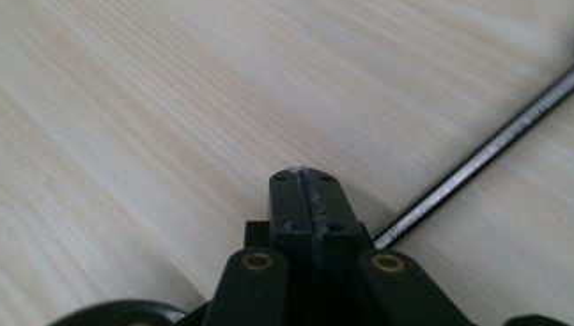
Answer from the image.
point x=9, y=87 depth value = 13.5 cm
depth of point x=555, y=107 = 11.6 cm
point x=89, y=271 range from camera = 11.5 cm
